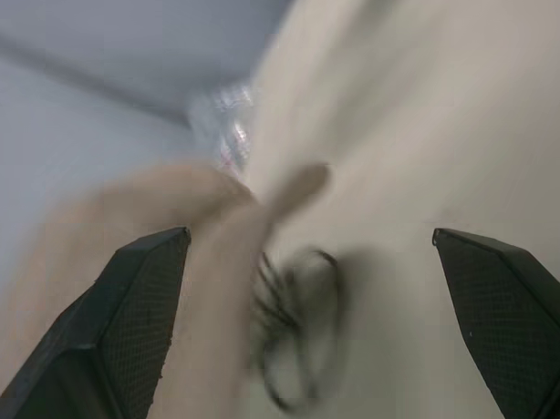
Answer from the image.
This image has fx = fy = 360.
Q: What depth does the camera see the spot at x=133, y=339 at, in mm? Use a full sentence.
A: The spot at x=133, y=339 lies at roughly 66 millimetres from the camera.
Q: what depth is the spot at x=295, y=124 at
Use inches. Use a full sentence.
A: The distance between the lens and the spot at x=295, y=124 is 18.1 inches.
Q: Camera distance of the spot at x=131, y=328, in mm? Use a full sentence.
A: Looking through the camera, the spot at x=131, y=328 is about 65 millimetres away.
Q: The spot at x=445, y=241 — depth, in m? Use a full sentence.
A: The estimated depth of the spot at x=445, y=241 from the camera is 0.099 metres.
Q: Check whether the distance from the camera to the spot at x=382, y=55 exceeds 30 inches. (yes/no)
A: no
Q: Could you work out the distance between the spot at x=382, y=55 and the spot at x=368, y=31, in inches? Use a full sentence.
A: A string stretched from the spot at x=382, y=55 to the spot at x=368, y=31 would measure 2.2 inches.
